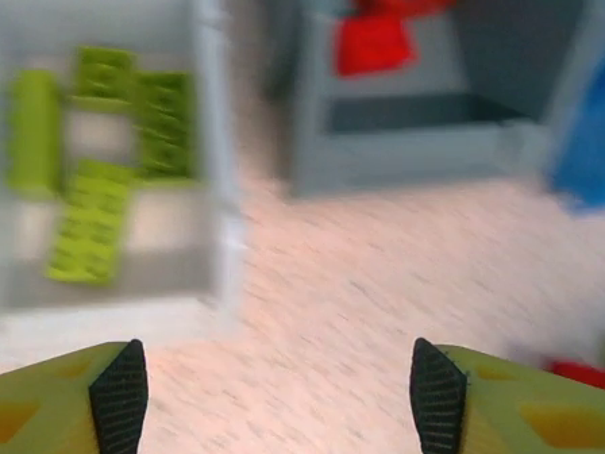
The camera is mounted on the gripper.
Q: If you pull the white bin located at (22, 10) toward the centre of the photo, on which side of it are you, left or right?
A: right
Q: With x increasing rightward, is the step dx from the image centre to the white bin located at (22, 10) positive?
A: no
